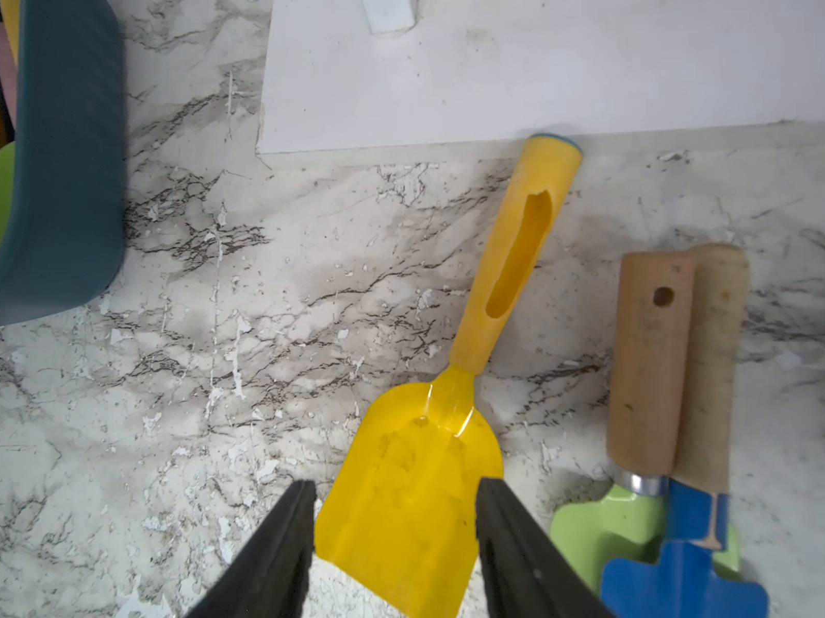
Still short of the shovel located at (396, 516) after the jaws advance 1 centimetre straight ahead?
Yes
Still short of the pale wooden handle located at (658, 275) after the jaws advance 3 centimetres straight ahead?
Yes
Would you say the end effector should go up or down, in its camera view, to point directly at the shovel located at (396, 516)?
Down
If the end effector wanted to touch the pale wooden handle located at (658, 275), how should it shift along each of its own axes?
Right by 9.7 centimetres, up by 4.1 centimetres, forward by 5.5 centimetres
